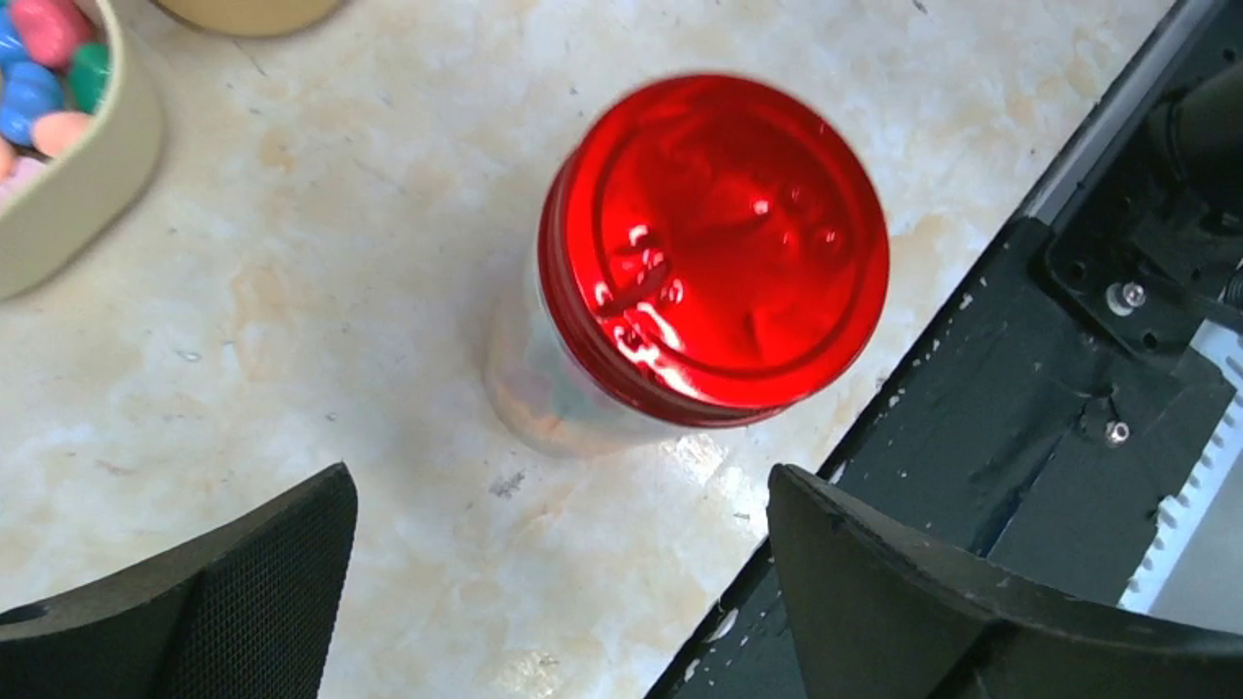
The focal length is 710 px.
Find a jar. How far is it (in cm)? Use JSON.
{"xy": [686, 314], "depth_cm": 11.8}
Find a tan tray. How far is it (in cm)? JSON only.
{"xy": [4, 257], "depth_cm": 18.1}
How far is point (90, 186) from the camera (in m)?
0.190
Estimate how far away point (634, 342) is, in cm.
11.5
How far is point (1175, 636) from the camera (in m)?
0.061
